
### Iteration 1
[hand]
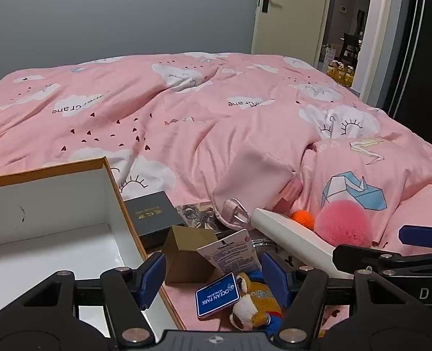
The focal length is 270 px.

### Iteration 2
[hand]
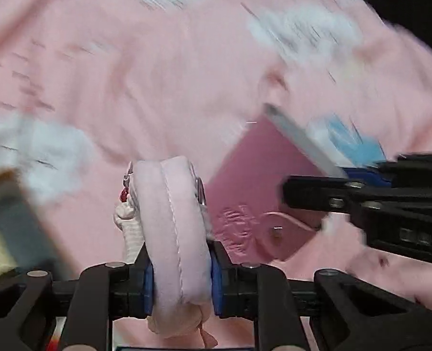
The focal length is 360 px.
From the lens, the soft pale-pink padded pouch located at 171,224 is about 13.2 centimeters away.
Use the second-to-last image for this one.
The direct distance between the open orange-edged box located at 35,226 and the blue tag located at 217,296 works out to 26.9 centimeters.
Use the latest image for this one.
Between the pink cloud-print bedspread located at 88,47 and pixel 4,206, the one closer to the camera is pixel 4,206.
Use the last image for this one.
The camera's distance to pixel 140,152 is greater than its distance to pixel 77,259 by 7.9 centimeters.
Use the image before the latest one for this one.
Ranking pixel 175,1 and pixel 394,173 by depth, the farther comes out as pixel 175,1.
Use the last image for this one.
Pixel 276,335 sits 7.0 centimeters from the camera.
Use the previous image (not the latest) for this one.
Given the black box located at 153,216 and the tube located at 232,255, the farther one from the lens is the black box.
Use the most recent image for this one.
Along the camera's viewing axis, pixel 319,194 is 20.4 centimeters out.
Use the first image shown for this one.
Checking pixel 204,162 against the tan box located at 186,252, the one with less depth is the tan box located at 186,252.
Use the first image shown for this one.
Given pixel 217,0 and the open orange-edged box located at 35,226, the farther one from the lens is pixel 217,0.
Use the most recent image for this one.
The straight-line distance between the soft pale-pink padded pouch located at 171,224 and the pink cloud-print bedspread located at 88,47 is 49.5 centimeters.
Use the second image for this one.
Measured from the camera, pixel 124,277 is 10.8 centimeters away.
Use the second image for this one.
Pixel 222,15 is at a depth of 52.8 centimeters.
